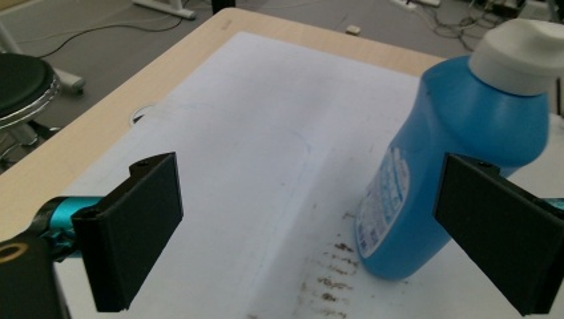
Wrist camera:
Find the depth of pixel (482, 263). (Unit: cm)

7.9 cm

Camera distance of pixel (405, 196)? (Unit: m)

0.176 m

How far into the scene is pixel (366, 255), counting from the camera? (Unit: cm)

23.2 cm

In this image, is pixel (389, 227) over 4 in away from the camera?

yep

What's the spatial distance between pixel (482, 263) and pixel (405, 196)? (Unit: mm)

99 mm

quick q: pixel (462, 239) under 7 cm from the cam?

nope

